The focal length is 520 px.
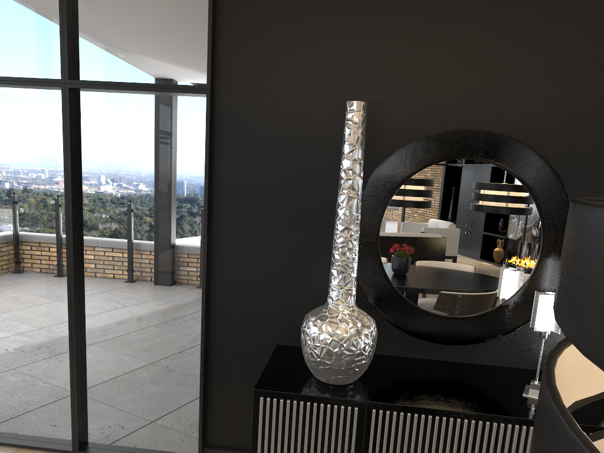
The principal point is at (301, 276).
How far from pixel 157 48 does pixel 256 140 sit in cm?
65

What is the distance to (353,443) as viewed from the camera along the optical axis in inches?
86.1

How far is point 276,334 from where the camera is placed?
2.77 m

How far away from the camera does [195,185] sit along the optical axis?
105 inches

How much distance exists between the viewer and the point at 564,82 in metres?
2.38

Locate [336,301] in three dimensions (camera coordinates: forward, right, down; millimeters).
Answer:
(2262, 150, 107)

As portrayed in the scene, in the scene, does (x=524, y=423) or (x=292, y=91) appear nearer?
(x=524, y=423)

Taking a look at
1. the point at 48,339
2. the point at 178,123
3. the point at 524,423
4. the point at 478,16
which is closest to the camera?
the point at 524,423

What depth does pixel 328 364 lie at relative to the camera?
7.28 ft

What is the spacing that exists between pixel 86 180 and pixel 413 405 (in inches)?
77.9

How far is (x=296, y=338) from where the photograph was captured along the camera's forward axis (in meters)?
2.76

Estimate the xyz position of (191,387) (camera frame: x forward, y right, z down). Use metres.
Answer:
(2.88, -0.61, 0.62)

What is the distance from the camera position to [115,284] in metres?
2.82

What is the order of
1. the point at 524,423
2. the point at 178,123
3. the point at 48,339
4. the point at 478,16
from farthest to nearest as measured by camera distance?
1. the point at 48,339
2. the point at 178,123
3. the point at 478,16
4. the point at 524,423

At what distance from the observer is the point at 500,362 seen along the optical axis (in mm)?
2659

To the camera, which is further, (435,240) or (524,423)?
(435,240)

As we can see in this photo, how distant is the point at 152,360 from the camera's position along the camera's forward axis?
2.88 m

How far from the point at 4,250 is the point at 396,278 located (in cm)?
212

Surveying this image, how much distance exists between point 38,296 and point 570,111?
2.87 meters

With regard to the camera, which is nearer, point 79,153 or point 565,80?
point 565,80

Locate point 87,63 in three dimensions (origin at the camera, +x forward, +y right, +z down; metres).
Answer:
(2.61, -1.08, -1.06)

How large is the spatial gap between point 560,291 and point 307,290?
244 centimetres

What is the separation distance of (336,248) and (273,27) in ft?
3.70
